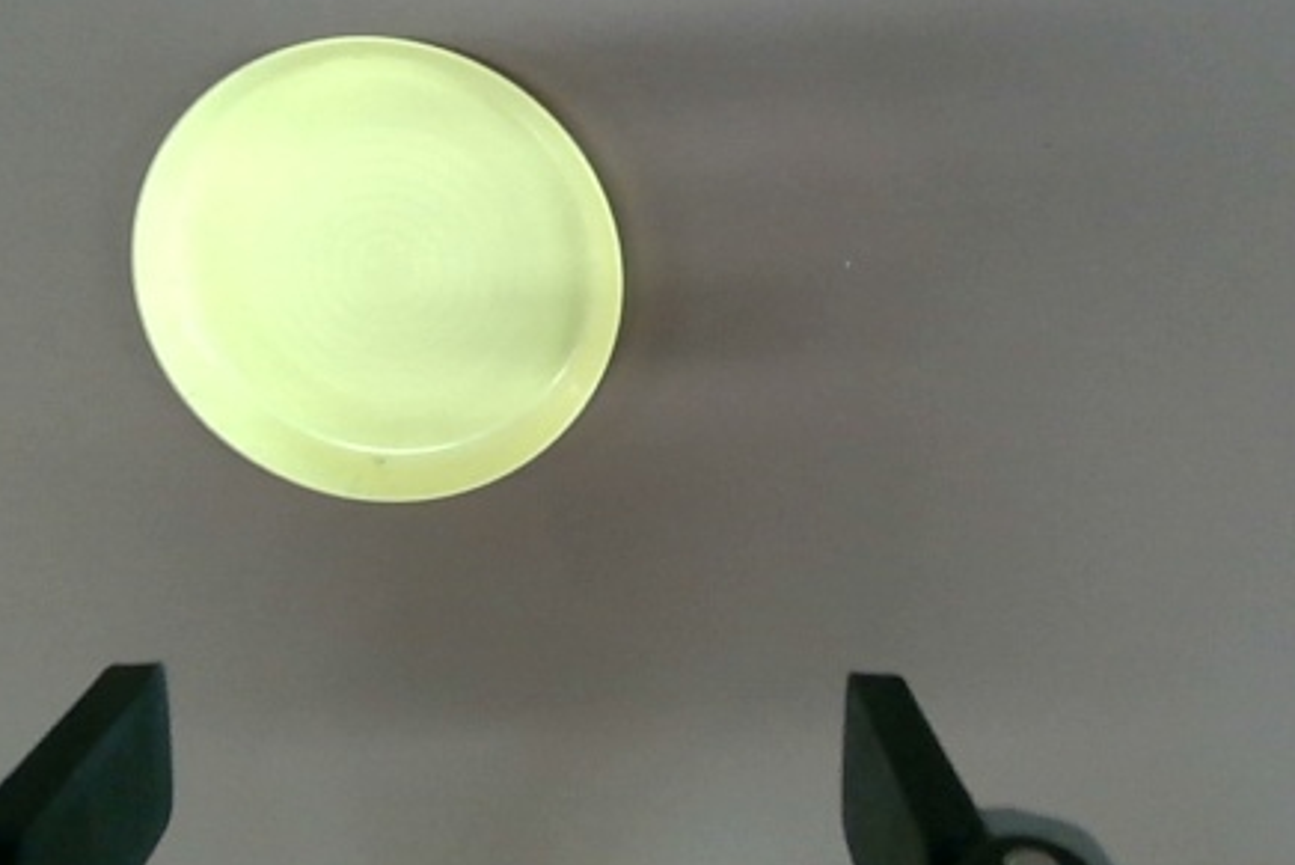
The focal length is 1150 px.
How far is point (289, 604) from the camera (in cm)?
50.3
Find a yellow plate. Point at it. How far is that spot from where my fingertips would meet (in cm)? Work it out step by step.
Where the fingertips would meet: pixel (517, 696), depth ≈ 16.4 cm
Yellow plate: pixel (378, 266), depth ≈ 45.3 cm
Ahead = object depth - fingertip depth = 45.3 - 16.4 = 28.9 cm
Right of the fingertips ≈ -7.3 cm
Down from the fingertips ≈ -6.5 cm
Total distance = √(ahead² + right² + down²) = √(28.9² + (-7.3)² + (-6.5)²) = 30.5 cm
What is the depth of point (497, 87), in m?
0.42
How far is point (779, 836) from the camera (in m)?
0.53
